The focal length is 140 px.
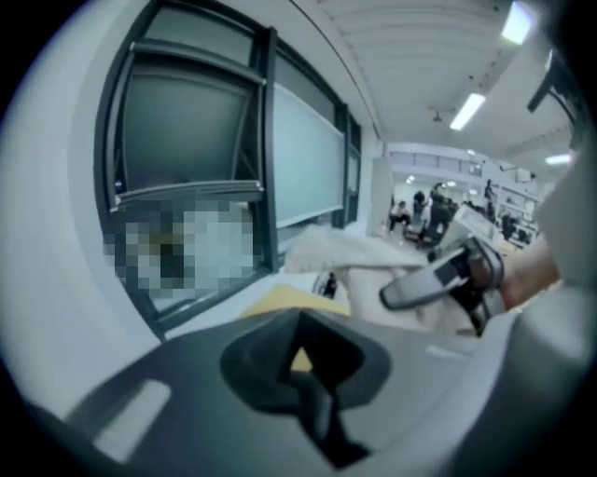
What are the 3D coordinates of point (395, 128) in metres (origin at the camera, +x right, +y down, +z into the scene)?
(1.989, -2.273, 2.102)

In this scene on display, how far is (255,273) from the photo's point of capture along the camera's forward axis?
1064 millimetres

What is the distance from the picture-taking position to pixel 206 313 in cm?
69.9

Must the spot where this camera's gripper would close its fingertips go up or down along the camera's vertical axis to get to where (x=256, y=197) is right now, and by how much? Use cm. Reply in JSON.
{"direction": "up", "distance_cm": 32.0}

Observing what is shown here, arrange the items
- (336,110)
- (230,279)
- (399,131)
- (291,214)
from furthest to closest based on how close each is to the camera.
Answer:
(399,131)
(336,110)
(291,214)
(230,279)

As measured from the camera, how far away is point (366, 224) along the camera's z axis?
2644 mm

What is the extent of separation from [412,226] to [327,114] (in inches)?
111.71

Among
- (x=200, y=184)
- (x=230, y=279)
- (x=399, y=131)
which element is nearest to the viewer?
(x=200, y=184)

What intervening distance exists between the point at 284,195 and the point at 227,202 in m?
0.537

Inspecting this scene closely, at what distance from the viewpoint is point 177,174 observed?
635mm

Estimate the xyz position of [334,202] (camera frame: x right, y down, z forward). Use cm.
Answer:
(49.6, -50.3, 192.8)

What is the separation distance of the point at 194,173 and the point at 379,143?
377.0cm

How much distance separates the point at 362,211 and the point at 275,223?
7.193ft

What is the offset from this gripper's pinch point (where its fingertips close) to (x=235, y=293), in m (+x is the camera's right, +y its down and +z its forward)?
(-0.453, 0.332, 0.779)

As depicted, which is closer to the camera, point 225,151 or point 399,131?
point 225,151

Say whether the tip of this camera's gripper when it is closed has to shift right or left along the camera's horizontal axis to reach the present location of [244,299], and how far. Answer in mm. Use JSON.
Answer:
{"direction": "left", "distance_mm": 368}

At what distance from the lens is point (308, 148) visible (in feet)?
4.131

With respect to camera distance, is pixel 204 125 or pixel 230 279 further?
pixel 230 279

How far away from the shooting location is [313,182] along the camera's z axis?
145.0 cm

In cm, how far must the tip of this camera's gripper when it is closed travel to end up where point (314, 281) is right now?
108.6

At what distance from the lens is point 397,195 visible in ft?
14.081

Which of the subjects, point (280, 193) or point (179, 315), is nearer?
point (179, 315)

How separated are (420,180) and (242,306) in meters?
5.899

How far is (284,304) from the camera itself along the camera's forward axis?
399mm

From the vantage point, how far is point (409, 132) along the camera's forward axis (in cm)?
210.8

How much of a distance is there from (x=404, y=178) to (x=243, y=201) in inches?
215.39

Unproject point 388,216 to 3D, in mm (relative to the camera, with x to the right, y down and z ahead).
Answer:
(1781, -426, 2517)
